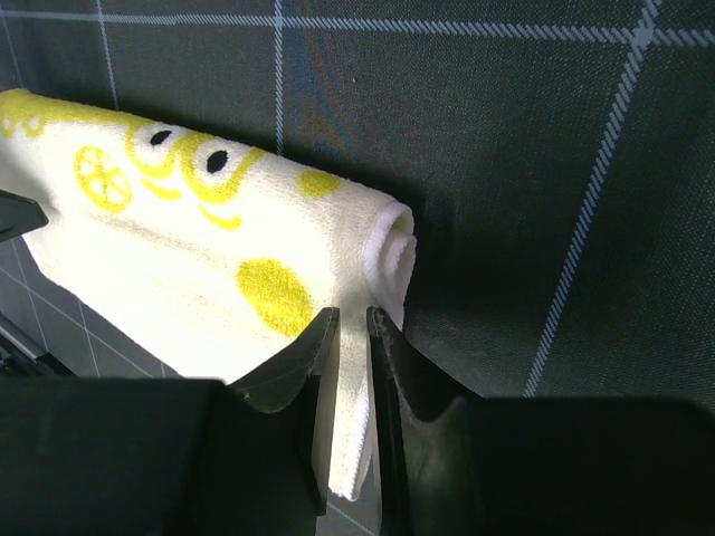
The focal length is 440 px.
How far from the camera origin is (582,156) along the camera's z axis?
105 mm

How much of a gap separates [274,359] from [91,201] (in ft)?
0.558

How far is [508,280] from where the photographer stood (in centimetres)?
12.7

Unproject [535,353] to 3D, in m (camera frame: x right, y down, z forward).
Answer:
(0.052, 0.026, 0.130)

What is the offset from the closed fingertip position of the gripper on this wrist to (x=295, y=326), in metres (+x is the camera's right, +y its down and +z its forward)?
(-0.021, 0.004, 0.016)

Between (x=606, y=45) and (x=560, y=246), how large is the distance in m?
0.048

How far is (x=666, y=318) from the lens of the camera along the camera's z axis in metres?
0.106

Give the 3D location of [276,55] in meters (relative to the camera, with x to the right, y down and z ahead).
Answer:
(-0.028, -0.072, 0.147)

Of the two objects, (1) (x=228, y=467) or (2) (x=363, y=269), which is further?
(2) (x=363, y=269)

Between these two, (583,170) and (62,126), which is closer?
(583,170)

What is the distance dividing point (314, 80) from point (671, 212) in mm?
107

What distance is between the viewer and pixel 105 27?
19.5 cm

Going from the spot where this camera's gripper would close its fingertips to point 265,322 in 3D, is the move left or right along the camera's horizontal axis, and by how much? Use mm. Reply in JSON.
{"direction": "left", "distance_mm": 35}

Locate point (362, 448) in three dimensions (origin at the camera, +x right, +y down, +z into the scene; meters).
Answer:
(0.001, 0.068, 0.164)

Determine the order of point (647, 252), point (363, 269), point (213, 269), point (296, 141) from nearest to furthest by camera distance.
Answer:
point (647, 252) → point (363, 269) → point (296, 141) → point (213, 269)

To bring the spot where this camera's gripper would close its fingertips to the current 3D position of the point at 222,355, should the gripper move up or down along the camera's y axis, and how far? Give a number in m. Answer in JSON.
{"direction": "down", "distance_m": 0.023}

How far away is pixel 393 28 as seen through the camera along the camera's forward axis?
0.121m

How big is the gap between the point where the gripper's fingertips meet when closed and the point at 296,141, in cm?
6.6

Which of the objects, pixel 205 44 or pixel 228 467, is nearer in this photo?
pixel 228 467

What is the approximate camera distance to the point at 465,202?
0.126m

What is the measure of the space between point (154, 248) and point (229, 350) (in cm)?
5.8

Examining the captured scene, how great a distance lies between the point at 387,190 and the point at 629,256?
2.76 inches

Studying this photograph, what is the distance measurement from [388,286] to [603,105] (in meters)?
0.074

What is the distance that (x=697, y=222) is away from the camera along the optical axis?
0.315 feet

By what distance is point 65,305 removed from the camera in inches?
13.86

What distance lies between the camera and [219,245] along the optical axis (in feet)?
0.563

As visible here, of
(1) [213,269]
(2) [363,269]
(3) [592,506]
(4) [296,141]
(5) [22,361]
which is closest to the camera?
(3) [592,506]
